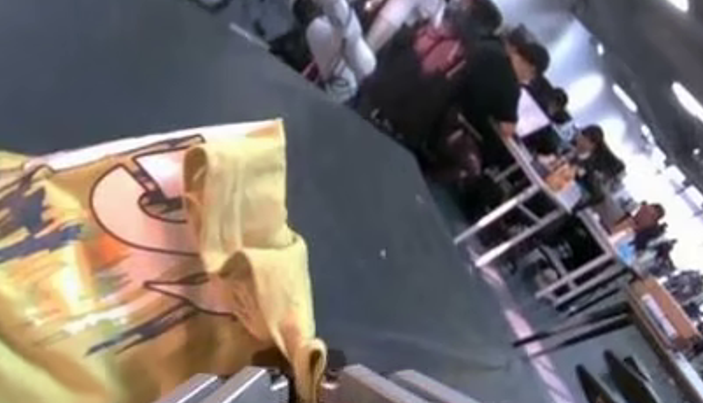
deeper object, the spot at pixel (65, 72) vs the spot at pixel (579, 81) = The spot at pixel (579, 81)
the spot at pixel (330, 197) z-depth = 0.57 metres
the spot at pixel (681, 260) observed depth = 4.57 metres
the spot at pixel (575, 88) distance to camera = 5.65 metres
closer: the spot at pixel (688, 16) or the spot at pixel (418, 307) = The spot at pixel (418, 307)
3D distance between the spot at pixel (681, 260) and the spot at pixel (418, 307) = 4.63 metres
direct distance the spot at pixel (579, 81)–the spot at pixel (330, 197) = 5.61 metres
